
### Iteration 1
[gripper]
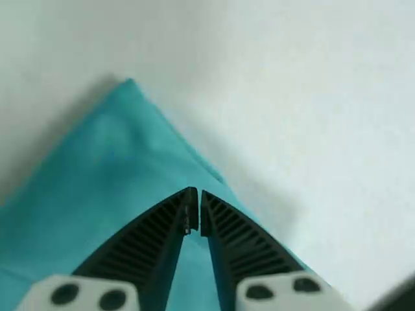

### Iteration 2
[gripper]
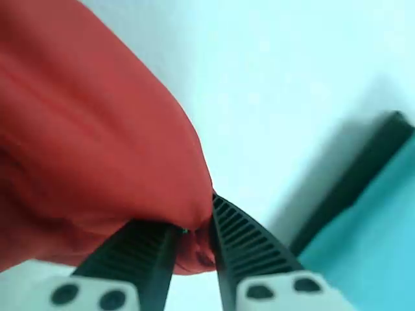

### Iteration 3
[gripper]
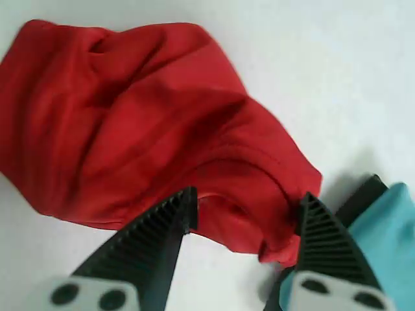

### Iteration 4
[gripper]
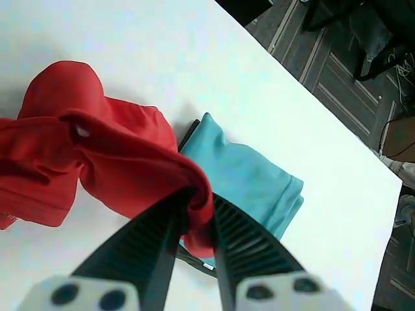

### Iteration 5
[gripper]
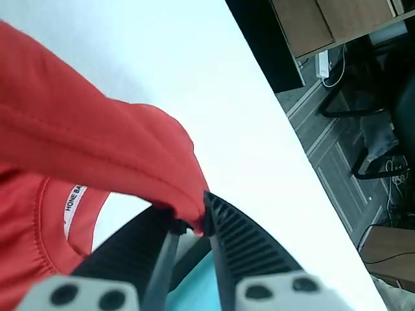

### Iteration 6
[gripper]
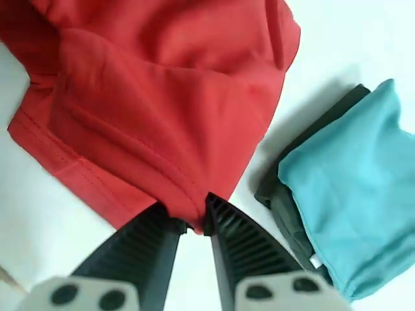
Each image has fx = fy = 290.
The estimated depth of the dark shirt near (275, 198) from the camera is 23.4 cm.
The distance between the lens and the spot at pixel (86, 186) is 19.8 cm.
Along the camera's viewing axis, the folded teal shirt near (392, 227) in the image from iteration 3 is 23.1 cm out.
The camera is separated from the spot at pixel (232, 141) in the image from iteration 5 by 30.7 cm.
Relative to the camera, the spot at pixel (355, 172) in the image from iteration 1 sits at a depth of 18.2 cm.
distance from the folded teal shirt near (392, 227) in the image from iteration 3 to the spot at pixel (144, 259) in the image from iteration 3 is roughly 21.6 cm
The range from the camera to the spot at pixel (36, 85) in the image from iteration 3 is 19.1 cm.
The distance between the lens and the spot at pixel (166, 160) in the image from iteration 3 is 20.0 cm.
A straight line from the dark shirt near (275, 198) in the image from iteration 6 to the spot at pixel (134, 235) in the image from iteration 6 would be 15.4 cm long.
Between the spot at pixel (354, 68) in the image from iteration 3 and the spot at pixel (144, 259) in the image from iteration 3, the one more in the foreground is the spot at pixel (144, 259) in the image from iteration 3.
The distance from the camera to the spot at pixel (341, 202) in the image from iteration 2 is 18.0 cm.
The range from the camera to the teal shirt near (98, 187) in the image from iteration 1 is 17.1 cm.
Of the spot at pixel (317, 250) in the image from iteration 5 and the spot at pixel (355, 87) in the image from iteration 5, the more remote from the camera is the spot at pixel (355, 87) in the image from iteration 5.
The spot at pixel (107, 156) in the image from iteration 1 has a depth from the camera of 16.7 cm.
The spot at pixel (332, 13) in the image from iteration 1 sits 16.0 cm from the camera.
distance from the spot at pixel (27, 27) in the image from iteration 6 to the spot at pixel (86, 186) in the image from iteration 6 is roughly 10.2 cm
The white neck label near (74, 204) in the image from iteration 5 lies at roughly 20.6 cm from the camera.
